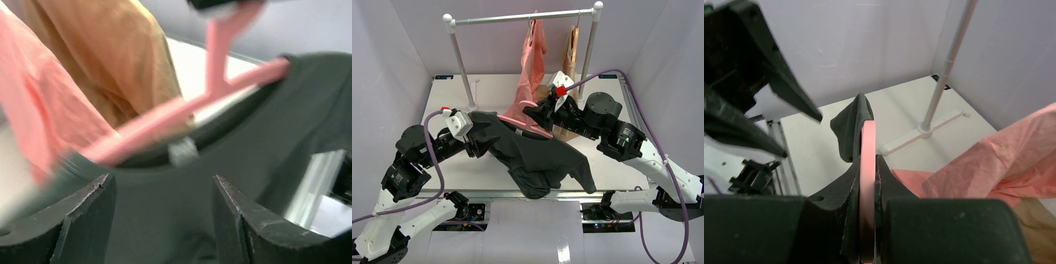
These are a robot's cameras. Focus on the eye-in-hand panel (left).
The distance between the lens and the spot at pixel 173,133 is 23 cm.
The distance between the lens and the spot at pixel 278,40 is 83 cm.
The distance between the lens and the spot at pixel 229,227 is 10 cm.
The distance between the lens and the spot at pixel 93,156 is 20 cm.
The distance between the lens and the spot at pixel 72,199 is 11 cm.
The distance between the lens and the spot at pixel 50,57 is 32 cm.
